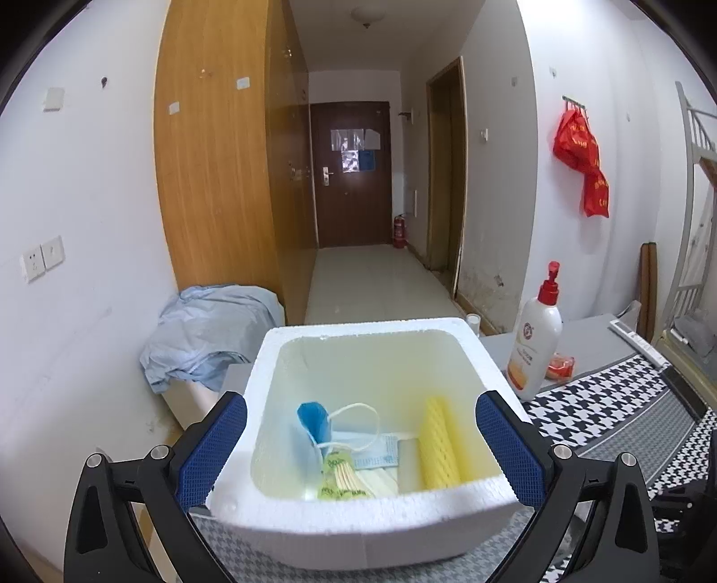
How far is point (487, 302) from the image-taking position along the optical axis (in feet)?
5.718

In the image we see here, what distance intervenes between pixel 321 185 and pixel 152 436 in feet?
11.059

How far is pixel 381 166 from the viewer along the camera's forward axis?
331.2cm

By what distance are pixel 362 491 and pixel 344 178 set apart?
3684 millimetres

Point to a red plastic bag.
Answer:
[580, 157]

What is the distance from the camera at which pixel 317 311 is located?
7.172ft

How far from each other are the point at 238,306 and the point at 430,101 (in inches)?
98.45

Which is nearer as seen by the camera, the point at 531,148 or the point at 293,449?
the point at 293,449

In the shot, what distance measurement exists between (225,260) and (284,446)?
1.251 meters

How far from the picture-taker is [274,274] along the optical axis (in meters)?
1.284

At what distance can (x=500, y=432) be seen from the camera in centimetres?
8.4

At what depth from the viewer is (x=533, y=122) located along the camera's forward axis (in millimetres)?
922

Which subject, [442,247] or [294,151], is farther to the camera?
[442,247]

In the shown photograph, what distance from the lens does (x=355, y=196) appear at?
3.485 m

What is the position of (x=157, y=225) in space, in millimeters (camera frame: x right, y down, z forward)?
(-983, -419, 1026)

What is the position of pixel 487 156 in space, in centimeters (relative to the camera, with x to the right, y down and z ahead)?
(81.8, -99.9, 143.4)

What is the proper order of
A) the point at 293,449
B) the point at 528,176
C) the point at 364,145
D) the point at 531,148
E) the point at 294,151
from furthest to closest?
1. the point at 364,145
2. the point at 294,151
3. the point at 528,176
4. the point at 531,148
5. the point at 293,449

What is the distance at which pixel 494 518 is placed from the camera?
10.7 centimetres
